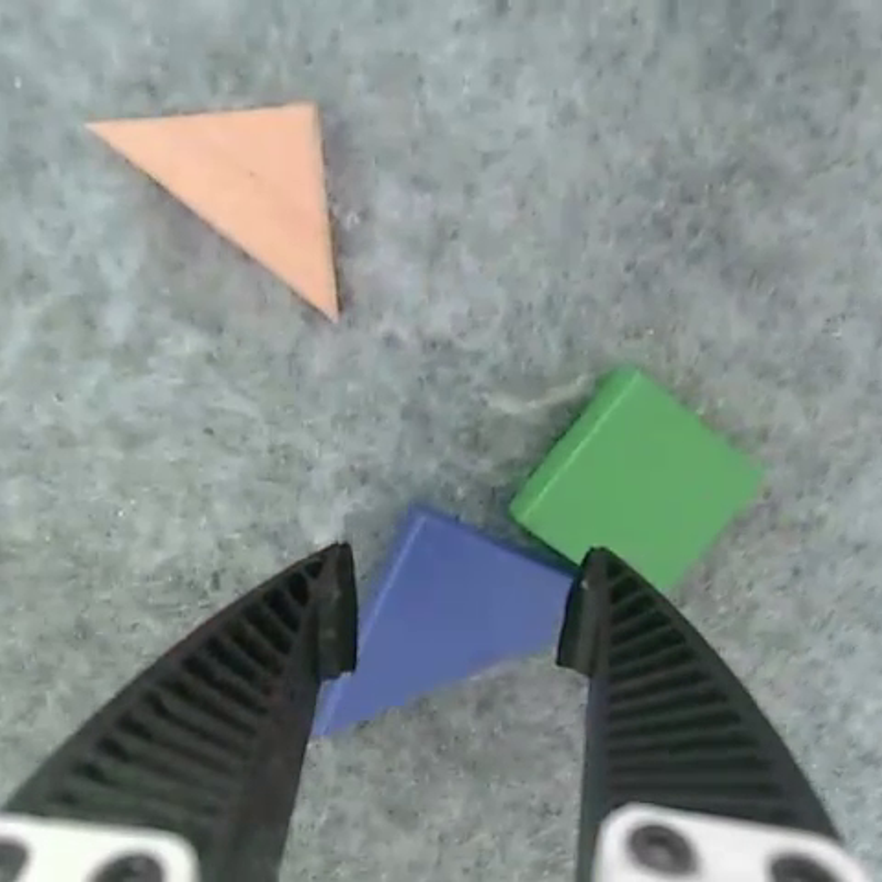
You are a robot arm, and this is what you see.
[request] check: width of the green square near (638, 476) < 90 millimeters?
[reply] Yes
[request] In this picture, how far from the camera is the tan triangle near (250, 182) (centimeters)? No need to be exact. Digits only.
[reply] 13
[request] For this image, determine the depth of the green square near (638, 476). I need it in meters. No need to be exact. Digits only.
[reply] 0.15
